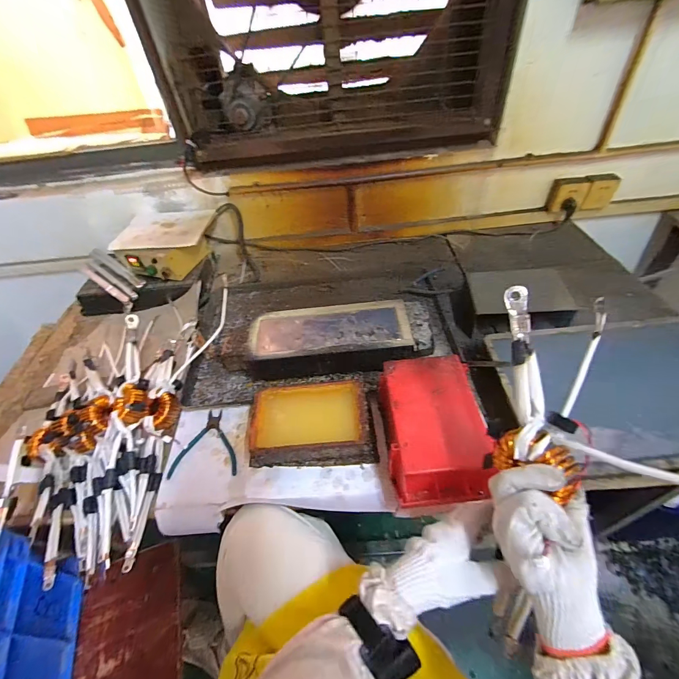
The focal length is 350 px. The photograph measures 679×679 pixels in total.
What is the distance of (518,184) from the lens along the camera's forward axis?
3.461ft

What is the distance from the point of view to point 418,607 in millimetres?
333

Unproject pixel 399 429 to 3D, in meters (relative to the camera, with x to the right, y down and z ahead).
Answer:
(0.093, 0.139, 0.532)

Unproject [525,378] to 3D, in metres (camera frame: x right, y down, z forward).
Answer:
(0.197, 0.041, 0.367)

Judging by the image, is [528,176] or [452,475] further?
[528,176]

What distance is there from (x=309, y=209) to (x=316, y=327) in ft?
1.709

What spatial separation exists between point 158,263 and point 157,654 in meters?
0.856

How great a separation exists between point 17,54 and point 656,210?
199.0 centimetres

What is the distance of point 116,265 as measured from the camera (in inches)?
40.97

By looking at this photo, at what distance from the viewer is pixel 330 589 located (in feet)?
1.486

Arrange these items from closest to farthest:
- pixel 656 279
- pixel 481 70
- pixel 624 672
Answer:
1. pixel 624 672
2. pixel 481 70
3. pixel 656 279

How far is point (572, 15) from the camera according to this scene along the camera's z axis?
0.781m

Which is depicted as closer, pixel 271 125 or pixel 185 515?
pixel 185 515

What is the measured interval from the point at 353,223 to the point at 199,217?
481mm

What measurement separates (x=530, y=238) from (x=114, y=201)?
134.8cm

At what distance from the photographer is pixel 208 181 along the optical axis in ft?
3.378

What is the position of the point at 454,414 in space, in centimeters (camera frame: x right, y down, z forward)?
(18.0, 11.8, 54.3)

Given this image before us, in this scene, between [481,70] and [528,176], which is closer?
[481,70]

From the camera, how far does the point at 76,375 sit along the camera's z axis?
29.93 inches

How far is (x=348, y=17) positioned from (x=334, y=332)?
0.764 meters

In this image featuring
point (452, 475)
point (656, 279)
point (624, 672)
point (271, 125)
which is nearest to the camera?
point (624, 672)

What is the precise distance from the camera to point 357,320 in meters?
0.754

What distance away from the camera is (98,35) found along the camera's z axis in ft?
2.803
